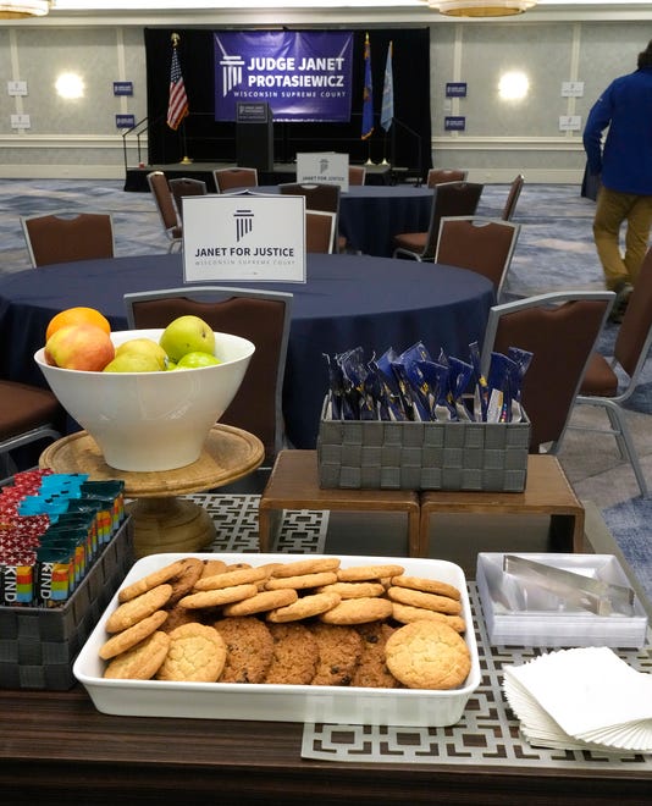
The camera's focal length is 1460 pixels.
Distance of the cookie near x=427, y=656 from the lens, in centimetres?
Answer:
150.4 cm
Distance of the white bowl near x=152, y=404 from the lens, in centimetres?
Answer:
171.1 cm
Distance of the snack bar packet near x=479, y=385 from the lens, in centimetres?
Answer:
181.9 cm
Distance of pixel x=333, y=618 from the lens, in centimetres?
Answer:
155.5 cm
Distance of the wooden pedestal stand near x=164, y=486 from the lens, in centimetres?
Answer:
172.4 cm
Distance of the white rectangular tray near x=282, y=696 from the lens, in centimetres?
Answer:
146.8 cm
